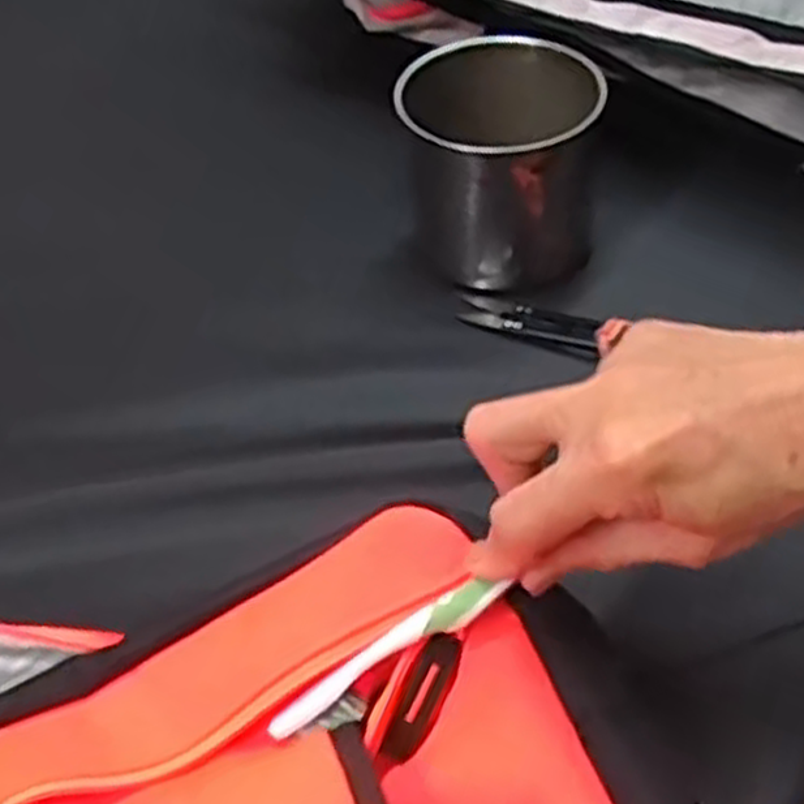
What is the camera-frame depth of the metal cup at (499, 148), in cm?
52.8
